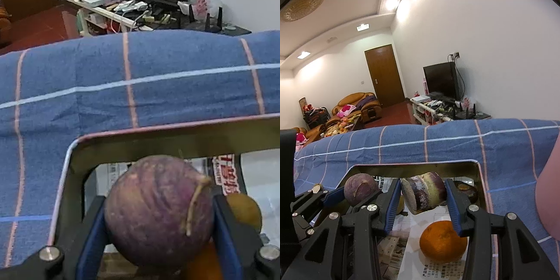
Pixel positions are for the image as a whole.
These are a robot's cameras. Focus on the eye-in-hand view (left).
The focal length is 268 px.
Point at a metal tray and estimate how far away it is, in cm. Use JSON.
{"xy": [210, 134], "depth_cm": 15.2}
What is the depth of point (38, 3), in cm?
345.3
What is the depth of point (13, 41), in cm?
276.3
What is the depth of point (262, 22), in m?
1.097
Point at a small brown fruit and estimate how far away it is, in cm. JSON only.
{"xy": [247, 212], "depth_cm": 12.5}
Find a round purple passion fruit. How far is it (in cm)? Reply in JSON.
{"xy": [154, 203], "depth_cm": 9.0}
